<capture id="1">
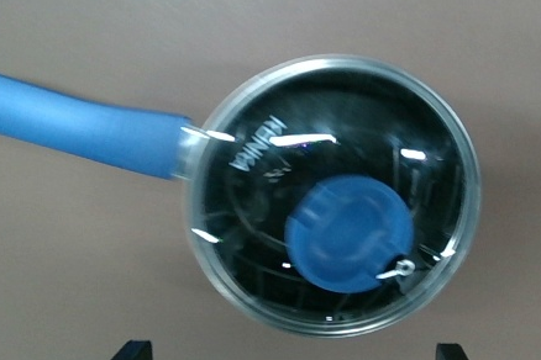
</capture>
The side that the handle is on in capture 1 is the left.
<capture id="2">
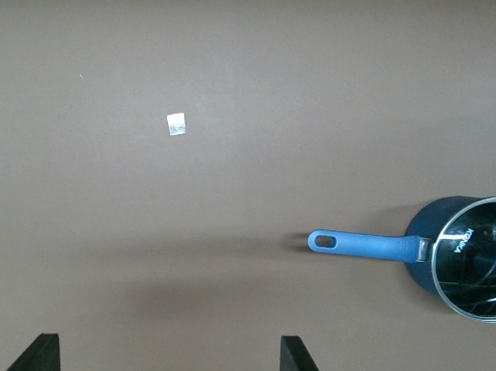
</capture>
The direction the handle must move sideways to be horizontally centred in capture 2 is left.
